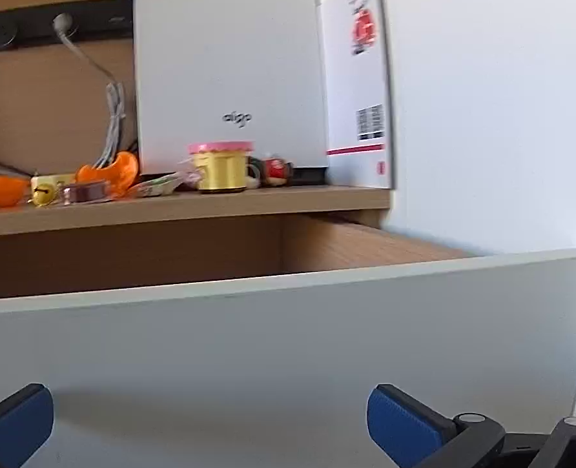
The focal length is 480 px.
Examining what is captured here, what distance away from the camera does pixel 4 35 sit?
2.434ft

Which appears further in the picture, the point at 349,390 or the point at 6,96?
the point at 6,96

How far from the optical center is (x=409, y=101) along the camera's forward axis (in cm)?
39.2

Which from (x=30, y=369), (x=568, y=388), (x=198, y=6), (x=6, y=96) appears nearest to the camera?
(x=30, y=369)

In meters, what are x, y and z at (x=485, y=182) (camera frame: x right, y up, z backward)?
(0.134, 0.036, -0.312)

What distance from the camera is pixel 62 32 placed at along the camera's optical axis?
78.4 centimetres

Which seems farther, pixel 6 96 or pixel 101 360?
pixel 6 96

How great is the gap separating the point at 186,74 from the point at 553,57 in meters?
0.373

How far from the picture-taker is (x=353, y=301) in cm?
14.5

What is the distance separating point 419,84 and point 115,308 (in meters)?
0.325

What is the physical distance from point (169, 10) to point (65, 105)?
0.437 meters

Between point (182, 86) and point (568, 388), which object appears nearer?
point (568, 388)

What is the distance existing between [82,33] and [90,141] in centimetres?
21.5

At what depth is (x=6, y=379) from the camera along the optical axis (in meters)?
0.115

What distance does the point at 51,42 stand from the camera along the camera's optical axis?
0.790 metres

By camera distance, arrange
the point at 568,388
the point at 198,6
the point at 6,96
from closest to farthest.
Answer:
the point at 568,388
the point at 198,6
the point at 6,96

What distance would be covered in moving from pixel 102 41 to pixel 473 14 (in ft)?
2.429

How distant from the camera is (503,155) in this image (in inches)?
11.43

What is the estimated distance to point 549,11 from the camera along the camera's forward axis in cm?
22.9

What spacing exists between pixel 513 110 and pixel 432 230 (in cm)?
12.8

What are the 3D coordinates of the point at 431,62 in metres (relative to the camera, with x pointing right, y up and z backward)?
(0.114, 0.133, -0.352)

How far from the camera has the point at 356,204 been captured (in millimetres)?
436

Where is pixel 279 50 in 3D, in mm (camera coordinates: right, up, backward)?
(-4, 210, -535)
